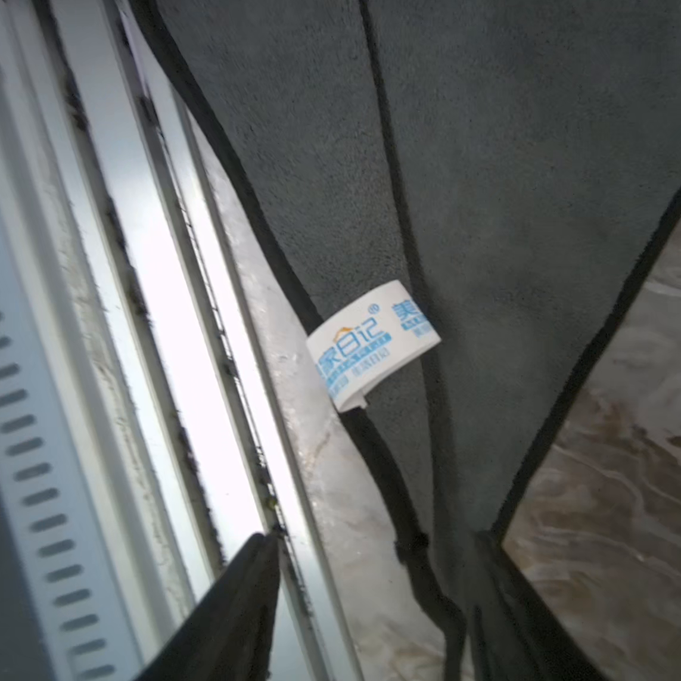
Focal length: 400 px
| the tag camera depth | 6 inches |
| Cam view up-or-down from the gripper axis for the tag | Up |
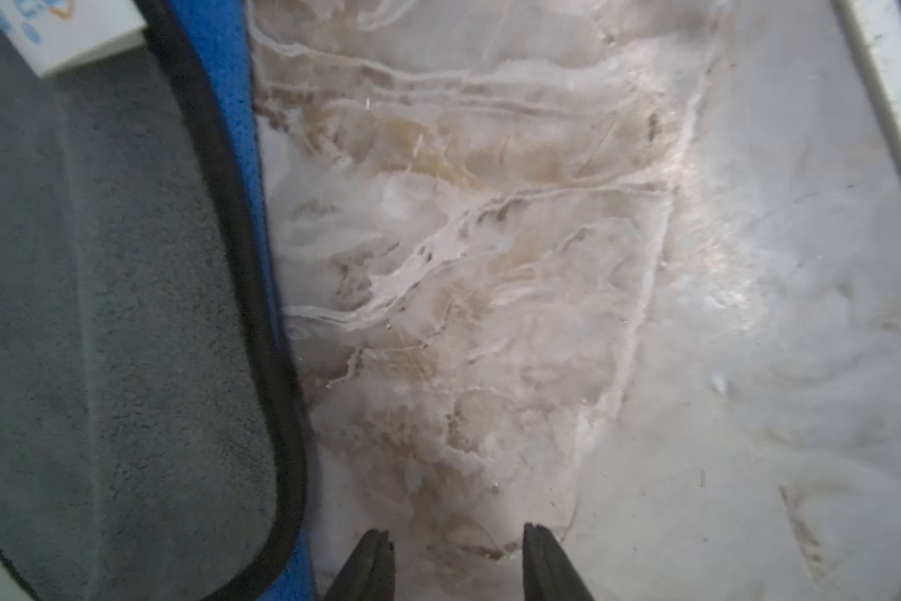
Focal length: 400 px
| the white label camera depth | 4 inches |
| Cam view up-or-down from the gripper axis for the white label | Up |
